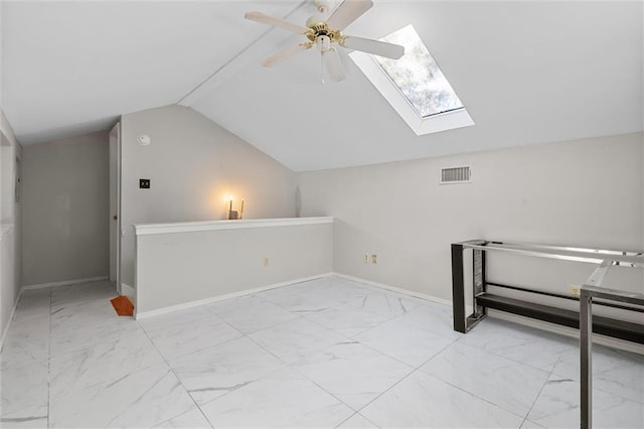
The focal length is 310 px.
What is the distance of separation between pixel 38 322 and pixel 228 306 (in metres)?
1.79

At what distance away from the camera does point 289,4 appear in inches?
86.9

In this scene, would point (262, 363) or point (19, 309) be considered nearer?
point (262, 363)

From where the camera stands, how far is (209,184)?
4801mm

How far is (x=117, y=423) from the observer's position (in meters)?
1.63

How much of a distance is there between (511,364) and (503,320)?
927 millimetres

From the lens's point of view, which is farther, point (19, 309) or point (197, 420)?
point (19, 309)

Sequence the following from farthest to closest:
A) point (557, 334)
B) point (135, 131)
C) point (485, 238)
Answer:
point (135, 131) > point (485, 238) > point (557, 334)

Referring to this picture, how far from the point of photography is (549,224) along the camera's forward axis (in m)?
2.82

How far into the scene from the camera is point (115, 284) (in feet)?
14.6

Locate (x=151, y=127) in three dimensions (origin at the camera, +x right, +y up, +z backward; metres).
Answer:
(-2.33, 1.19, -4.19)

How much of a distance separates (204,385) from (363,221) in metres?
3.04

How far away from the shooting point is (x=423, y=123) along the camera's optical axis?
339cm

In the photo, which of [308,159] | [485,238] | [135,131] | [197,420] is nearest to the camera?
[197,420]

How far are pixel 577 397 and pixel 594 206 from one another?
5.20 ft

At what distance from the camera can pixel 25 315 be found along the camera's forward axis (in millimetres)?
3209

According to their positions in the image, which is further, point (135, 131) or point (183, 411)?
point (135, 131)

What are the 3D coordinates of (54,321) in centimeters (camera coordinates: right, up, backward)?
(-265, -106, -304)

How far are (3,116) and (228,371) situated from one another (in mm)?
2871

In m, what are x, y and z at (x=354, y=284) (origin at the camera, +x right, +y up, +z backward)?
(0.47, -1.01, -4.45)

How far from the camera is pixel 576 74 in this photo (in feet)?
7.06

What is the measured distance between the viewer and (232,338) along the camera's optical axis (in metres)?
2.68

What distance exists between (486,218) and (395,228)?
1141 millimetres
